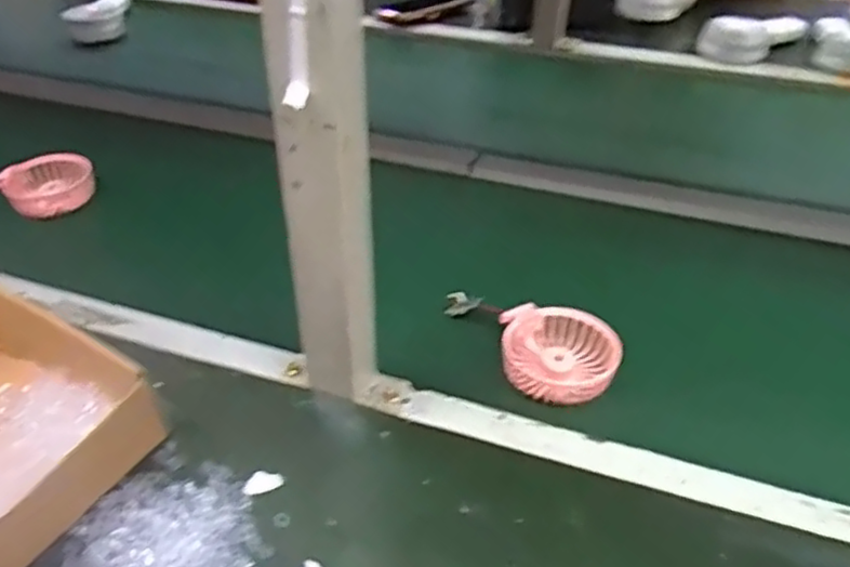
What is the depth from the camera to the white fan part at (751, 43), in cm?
110.7
